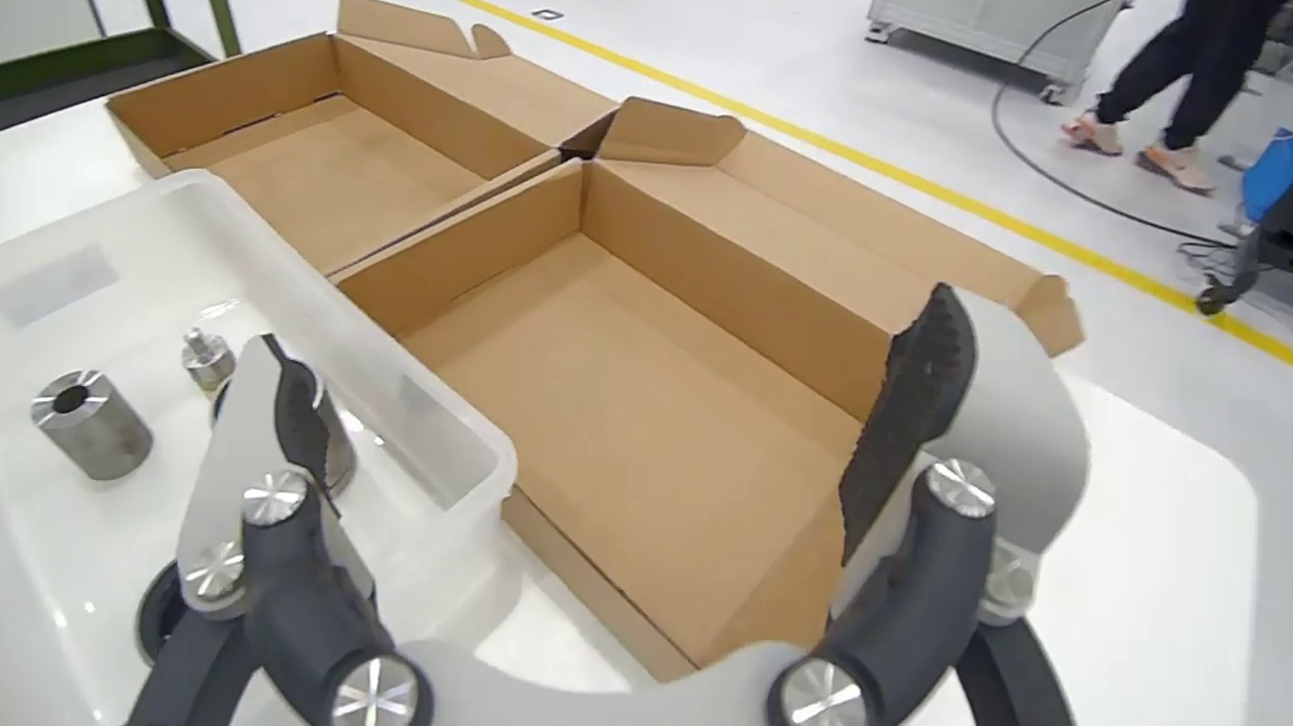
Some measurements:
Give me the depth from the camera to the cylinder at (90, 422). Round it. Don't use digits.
eleven inches
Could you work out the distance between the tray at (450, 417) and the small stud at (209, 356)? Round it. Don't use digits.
seven inches
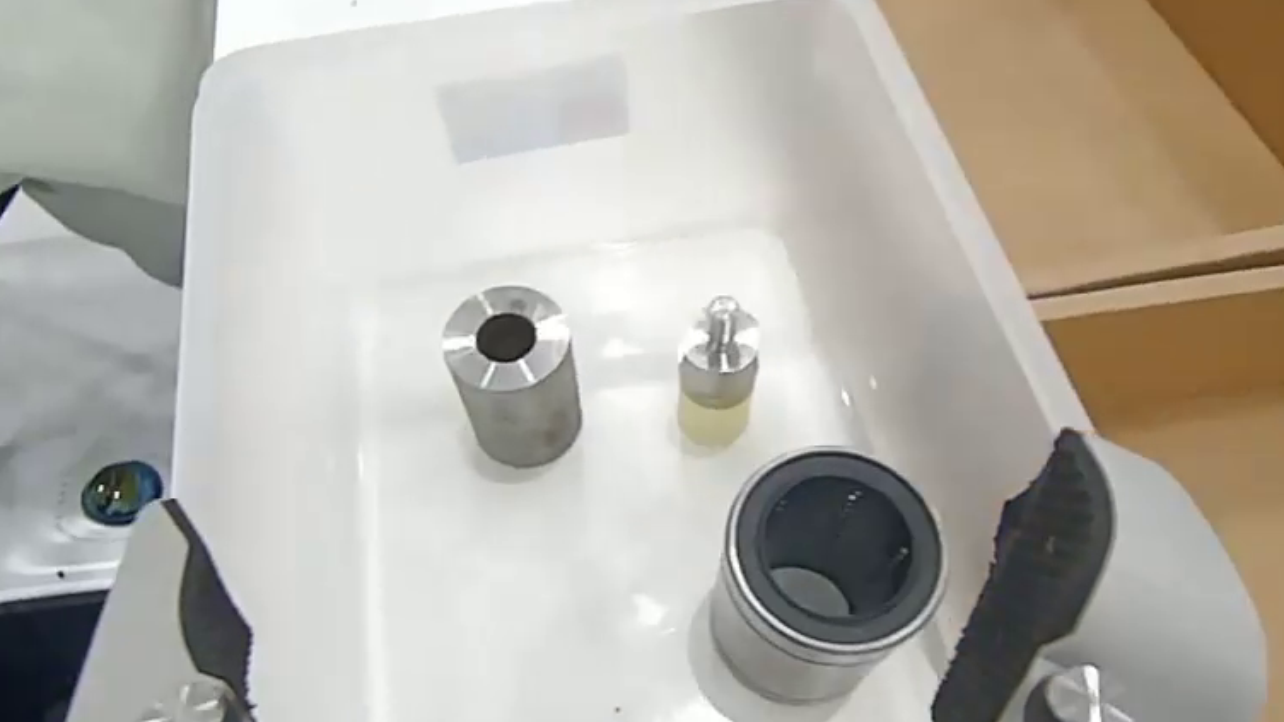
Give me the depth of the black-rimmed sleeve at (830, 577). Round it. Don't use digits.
ten inches
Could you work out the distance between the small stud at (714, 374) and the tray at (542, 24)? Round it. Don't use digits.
four inches
